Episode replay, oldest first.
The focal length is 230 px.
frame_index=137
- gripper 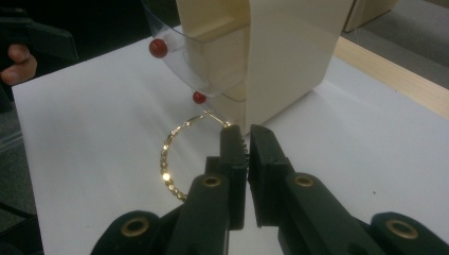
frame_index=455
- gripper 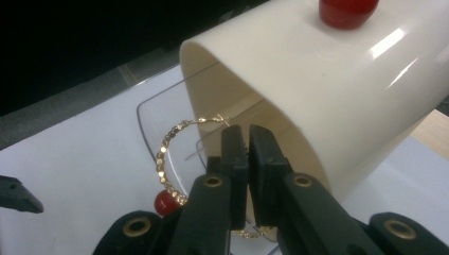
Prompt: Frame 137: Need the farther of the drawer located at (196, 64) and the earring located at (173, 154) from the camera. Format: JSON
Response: {"estimate": "earring"}

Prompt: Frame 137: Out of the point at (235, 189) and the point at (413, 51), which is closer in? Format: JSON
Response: {"estimate": "point at (235, 189)"}

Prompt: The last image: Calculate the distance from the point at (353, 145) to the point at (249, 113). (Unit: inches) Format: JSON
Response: {"estimate_in": 5.9}

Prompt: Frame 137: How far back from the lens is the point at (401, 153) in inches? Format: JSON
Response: {"estimate_in": 11.4}

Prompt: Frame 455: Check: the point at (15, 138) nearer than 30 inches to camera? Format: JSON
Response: {"estimate": false}

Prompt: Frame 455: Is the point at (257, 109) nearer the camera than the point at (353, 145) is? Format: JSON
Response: {"estimate": false}

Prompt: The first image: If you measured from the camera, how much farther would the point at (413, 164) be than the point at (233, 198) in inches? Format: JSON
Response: {"estimate_in": 8.0}

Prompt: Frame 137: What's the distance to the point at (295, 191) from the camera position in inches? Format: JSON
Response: {"estimate_in": 2.6}

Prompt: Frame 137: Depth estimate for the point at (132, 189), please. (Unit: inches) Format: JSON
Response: {"estimate_in": 10.8}

